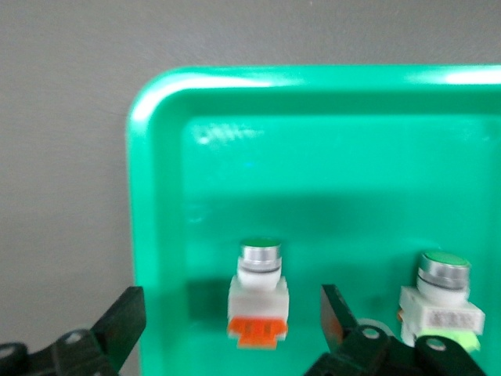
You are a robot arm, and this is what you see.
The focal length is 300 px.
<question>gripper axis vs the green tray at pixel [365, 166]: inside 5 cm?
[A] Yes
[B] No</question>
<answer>[B]</answer>
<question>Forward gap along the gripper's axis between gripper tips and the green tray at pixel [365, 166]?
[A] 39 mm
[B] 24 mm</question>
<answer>[A]</answer>
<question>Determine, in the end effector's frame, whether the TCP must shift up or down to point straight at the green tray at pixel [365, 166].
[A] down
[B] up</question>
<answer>[B]</answer>
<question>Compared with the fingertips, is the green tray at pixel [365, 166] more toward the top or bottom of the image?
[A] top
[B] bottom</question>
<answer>[A]</answer>
